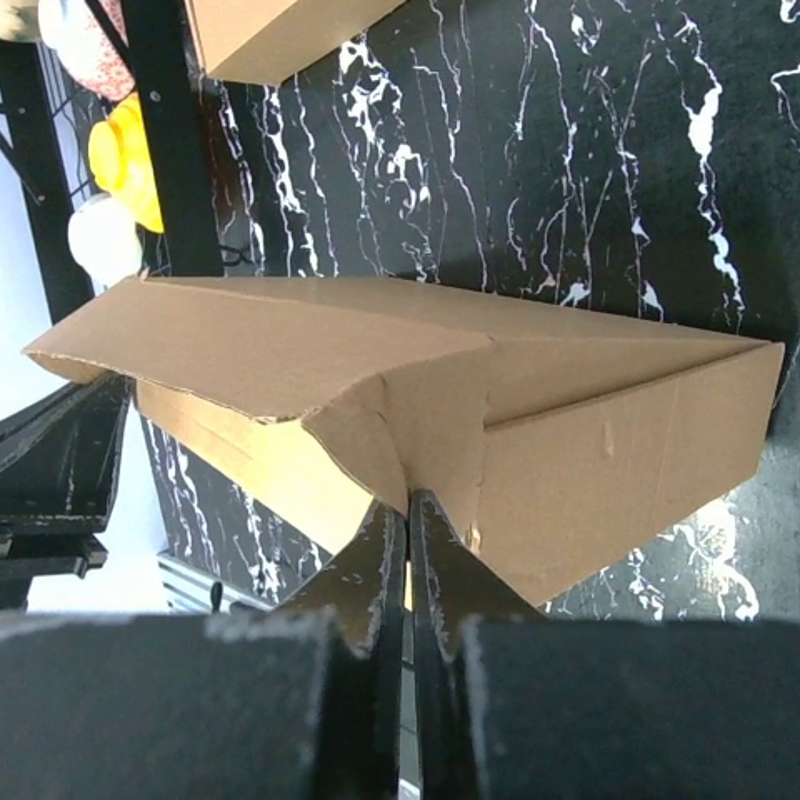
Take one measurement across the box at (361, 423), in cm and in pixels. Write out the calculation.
True span ≈ 33.3 cm
Opposite edges: (52, 371), (734, 486)
Apparent span = √((734 - 52)² + (486 - 371)²) = 692 px
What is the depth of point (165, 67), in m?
0.53
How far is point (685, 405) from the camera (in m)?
0.23
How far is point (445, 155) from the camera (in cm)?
39.4
